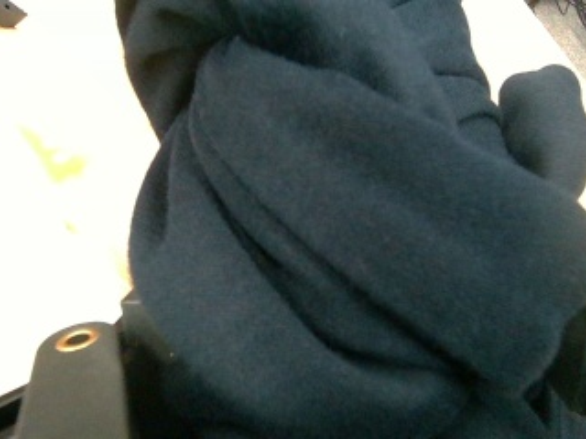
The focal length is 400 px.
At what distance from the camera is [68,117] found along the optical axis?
0.28 m

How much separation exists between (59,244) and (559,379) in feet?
0.86

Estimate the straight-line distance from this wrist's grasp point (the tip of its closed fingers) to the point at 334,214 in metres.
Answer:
0.06

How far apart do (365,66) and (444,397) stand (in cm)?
5.2

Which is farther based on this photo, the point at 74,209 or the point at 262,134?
the point at 74,209

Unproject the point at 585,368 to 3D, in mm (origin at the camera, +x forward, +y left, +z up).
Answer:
(67, -52, -27)

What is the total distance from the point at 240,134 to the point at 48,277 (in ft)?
0.75

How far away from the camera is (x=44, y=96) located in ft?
0.94

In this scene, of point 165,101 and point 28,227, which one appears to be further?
point 28,227

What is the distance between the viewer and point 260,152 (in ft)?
0.20

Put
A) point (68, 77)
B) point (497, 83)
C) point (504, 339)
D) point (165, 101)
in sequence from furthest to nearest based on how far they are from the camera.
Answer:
point (497, 83) → point (68, 77) → point (165, 101) → point (504, 339)

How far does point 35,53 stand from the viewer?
296 mm

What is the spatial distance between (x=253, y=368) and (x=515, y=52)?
1.506 feet

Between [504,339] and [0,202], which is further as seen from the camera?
[0,202]

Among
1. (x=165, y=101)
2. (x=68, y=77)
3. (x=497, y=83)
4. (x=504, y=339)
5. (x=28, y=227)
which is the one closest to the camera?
(x=504, y=339)

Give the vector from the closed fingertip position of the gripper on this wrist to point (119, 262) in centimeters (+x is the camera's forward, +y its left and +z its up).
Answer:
(14.1, 12.3, -2.0)

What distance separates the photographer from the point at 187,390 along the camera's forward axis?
6.7 centimetres

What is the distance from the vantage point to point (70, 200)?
261mm

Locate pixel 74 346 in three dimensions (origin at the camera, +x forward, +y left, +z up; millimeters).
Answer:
(67, 35, -21)

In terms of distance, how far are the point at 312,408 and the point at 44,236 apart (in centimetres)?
24.6

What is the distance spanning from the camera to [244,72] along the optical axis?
65mm

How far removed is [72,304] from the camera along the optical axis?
0.24m

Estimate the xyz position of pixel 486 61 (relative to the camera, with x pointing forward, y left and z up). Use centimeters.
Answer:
(38.2, -19.4, 15.9)

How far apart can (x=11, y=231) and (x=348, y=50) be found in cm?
25.9

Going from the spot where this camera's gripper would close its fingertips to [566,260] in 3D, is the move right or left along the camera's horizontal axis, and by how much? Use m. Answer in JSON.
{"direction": "right", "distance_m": 0.019}

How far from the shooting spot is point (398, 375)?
0.188ft

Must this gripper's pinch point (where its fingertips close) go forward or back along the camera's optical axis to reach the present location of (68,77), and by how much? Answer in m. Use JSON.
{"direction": "forward", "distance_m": 0.182}
